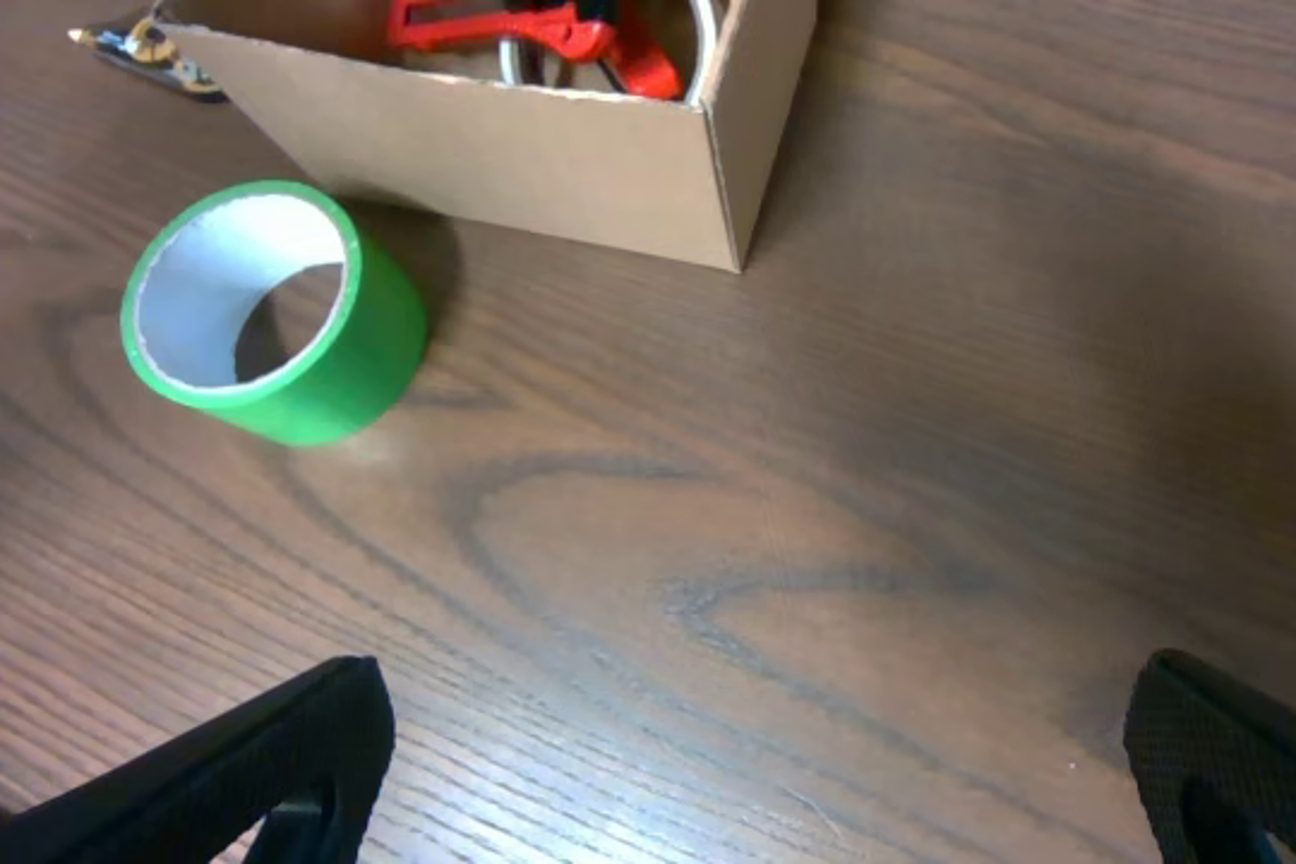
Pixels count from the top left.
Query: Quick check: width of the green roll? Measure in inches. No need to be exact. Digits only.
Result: 4
